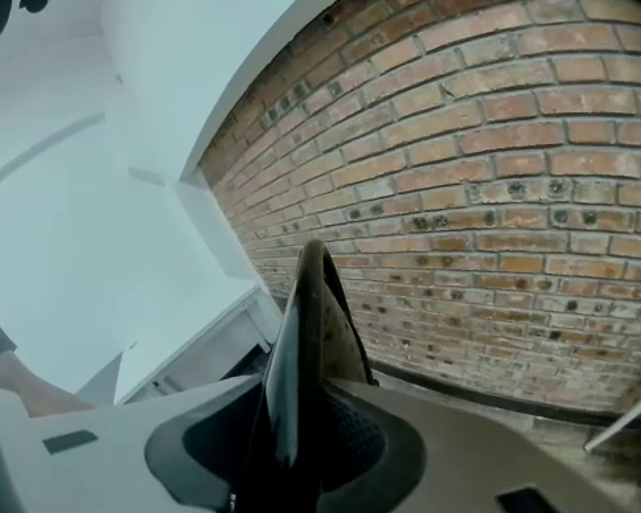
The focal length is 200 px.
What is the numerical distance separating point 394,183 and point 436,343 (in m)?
0.582

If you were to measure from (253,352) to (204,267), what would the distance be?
2.493 ft

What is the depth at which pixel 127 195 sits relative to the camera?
2.513ft

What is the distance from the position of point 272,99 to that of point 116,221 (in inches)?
38.83

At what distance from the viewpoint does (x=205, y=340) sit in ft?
2.137

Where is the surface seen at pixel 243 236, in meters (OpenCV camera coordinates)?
(-0.446, -0.127, 1.110)

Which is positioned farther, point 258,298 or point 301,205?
point 258,298

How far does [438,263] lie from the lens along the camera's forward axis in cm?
53.3

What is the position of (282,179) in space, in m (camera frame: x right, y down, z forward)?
(-0.135, -0.289, 0.711)

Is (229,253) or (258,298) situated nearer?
(258,298)

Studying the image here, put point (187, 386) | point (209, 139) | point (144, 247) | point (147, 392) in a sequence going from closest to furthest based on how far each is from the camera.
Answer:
point (147, 392)
point (209, 139)
point (144, 247)
point (187, 386)

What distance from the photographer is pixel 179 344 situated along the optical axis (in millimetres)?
599

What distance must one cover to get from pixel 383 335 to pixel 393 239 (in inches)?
18.29

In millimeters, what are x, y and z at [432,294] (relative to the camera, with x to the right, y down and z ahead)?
(353, 110, 587)

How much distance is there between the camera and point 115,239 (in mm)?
723

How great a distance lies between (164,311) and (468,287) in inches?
53.80

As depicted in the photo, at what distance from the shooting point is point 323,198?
2.157ft

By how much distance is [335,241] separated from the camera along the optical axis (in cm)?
72.7

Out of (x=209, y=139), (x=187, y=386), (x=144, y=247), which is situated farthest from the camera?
(x=187, y=386)

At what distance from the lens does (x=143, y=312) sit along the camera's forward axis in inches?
31.62

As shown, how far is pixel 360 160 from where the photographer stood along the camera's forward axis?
0.522 m

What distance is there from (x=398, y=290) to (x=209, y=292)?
0.909 meters
